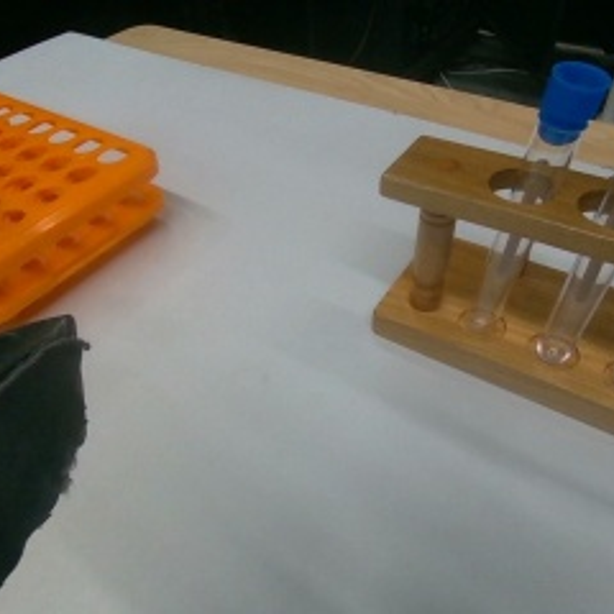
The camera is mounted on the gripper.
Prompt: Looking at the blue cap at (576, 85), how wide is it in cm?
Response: ~1.5 centimetres

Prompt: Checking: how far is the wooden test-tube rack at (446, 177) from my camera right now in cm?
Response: ~19.5 centimetres

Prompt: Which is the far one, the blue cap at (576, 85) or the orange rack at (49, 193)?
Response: the orange rack

